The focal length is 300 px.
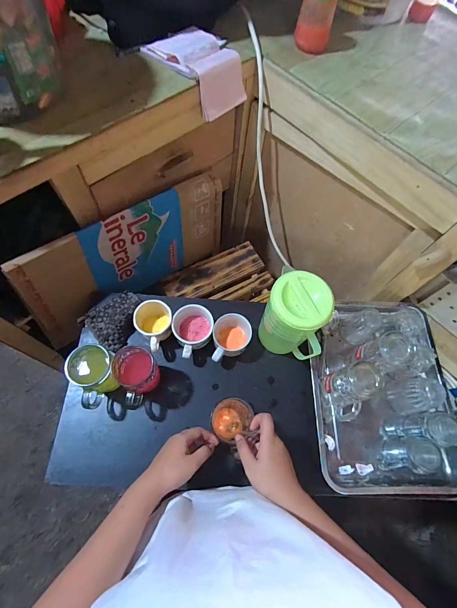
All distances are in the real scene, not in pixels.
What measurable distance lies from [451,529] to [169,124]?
1.570 meters

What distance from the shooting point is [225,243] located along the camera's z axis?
1148 mm

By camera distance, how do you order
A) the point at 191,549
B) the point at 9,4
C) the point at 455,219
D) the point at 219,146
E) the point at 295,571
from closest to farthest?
the point at 295,571 → the point at 191,549 → the point at 9,4 → the point at 455,219 → the point at 219,146

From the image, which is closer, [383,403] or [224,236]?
[383,403]

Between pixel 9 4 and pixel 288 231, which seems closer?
pixel 9 4

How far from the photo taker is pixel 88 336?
2.171 feet

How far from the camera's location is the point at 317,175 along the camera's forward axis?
737mm

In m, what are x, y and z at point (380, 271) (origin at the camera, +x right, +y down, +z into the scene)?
(0.376, -0.080, 0.751)

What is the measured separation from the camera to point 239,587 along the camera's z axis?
23.4cm

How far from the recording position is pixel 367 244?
762 mm

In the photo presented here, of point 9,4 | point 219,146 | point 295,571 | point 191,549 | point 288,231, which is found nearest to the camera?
point 295,571

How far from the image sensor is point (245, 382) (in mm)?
660

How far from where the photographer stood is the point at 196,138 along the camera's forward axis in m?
0.685

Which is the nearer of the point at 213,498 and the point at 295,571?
the point at 295,571

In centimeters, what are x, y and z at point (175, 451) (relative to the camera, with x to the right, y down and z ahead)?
(-8.4, 23.1, 47.4)

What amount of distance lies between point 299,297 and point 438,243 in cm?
30.6

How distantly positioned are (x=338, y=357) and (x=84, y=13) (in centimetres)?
94.8

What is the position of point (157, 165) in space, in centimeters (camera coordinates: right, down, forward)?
(-15.7, -30.7, 67.1)

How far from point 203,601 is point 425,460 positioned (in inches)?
19.80

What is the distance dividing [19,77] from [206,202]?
0.424 m

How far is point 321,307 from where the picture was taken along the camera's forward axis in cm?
51.3

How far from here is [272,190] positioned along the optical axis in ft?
2.848

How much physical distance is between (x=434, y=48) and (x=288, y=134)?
372 mm
